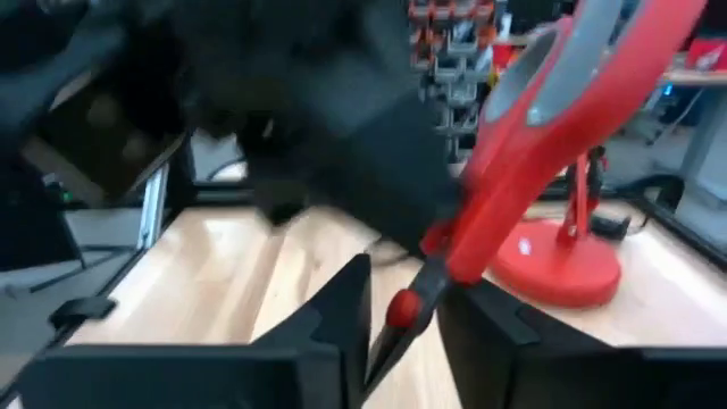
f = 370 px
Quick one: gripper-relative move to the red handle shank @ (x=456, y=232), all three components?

Head 1.1 cm to the right, 1.9 cm up and 1.5 cm back.

